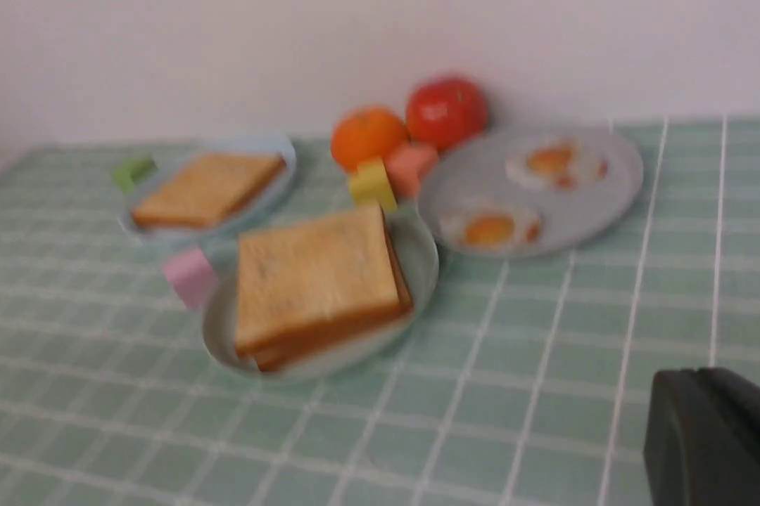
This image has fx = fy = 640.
Operator: For a two-finger grasp, how wide is the toast at <321, 287>?
a) 11 cm
b) 22 cm
c) 16 cm
Robot: a
Operator: What depth does the camera see the toast at <321, 287> at?
a) 77 cm
b) 45 cm
c) 26 cm
d) 132 cm
Robot: b
